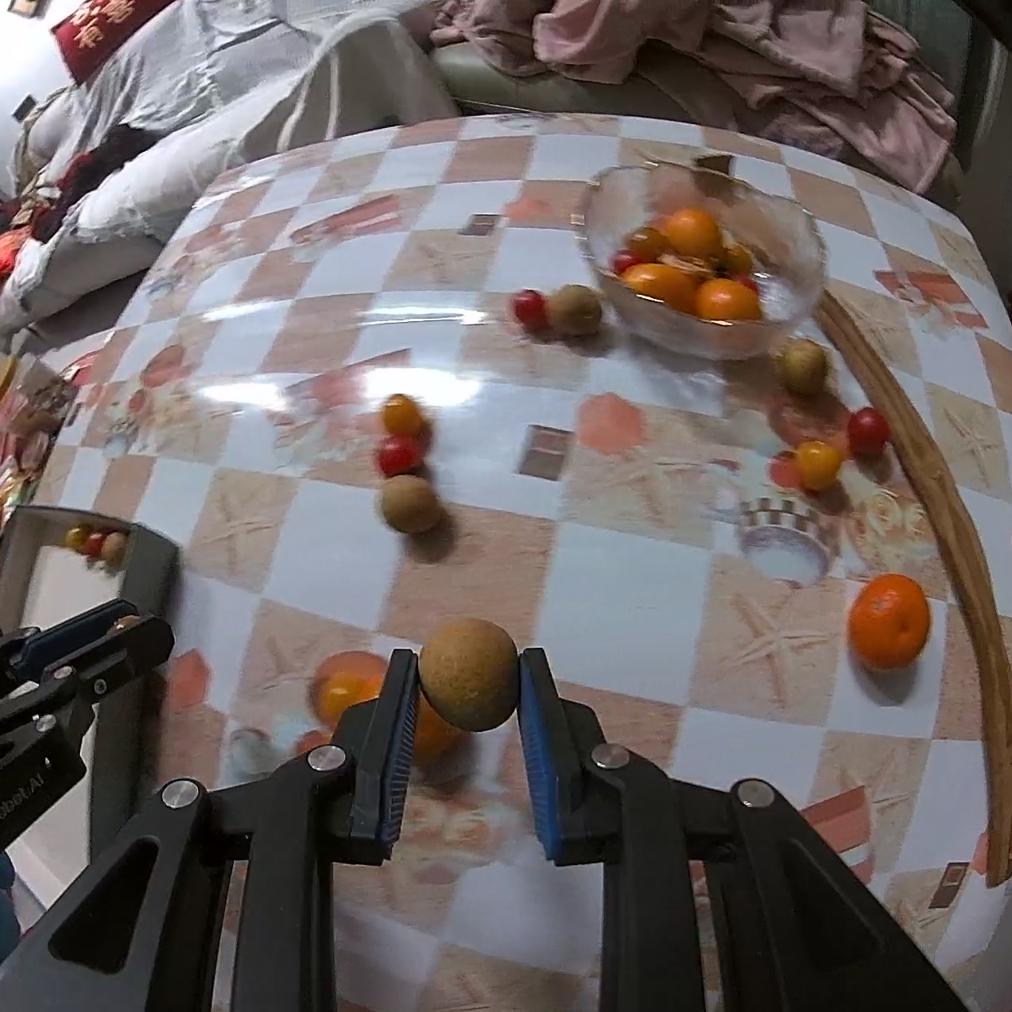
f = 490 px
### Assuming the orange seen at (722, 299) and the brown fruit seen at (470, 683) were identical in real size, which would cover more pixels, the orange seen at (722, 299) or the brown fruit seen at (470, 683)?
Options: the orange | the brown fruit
the brown fruit

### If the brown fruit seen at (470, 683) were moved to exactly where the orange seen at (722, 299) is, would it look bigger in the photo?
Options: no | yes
no

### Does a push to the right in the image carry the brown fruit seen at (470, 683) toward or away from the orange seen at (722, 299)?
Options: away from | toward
toward

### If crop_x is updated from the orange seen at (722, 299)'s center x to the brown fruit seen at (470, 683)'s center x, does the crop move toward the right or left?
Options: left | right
left

